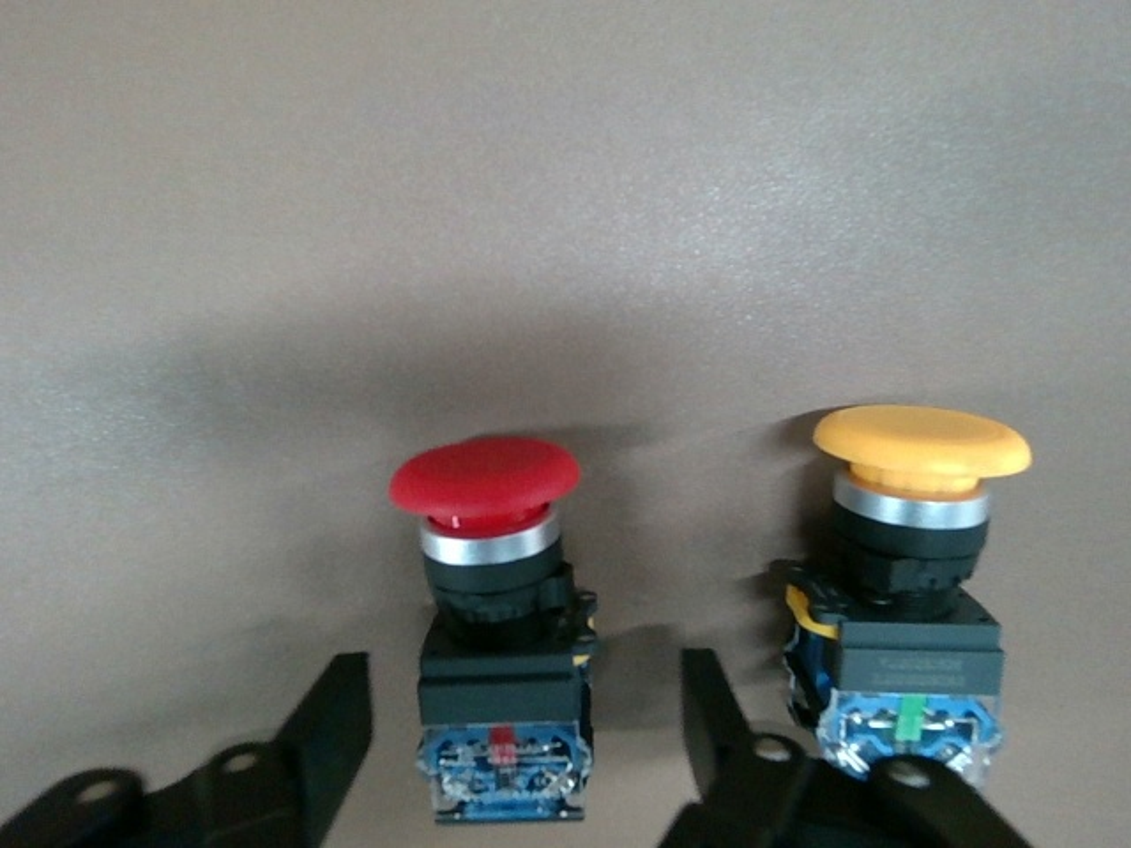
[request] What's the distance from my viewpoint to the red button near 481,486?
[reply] 13.6cm.
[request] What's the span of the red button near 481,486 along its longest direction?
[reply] 3.8cm.
